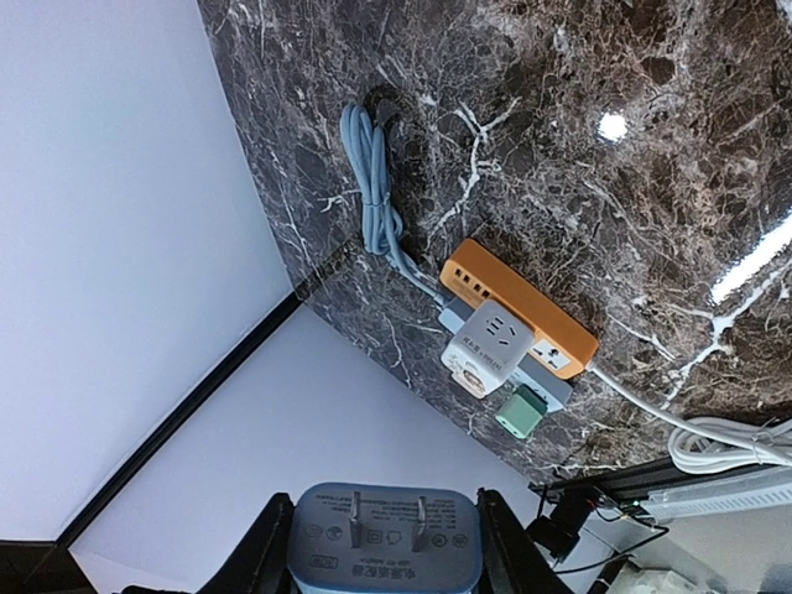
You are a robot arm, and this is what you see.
camera depth of the pale blue power strip at column 553, row 390: 42.6 centimetres
the green plug at column 524, row 411 grip opening: 4.9 centimetres
